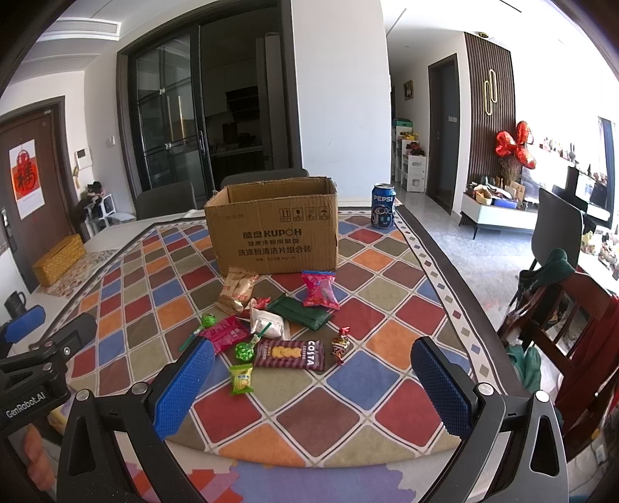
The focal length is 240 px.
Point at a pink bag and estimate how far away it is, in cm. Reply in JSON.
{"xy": [319, 290], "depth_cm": 36.7}
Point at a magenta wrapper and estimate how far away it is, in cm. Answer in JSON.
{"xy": [224, 333], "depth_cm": 31.2}
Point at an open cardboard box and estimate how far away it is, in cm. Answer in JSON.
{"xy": [273, 228], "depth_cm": 39.7}
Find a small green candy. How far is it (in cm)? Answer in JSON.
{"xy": [241, 379], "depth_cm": 24.9}
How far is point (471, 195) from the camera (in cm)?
199.1
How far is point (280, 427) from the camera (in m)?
0.208
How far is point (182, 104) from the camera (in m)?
1.324
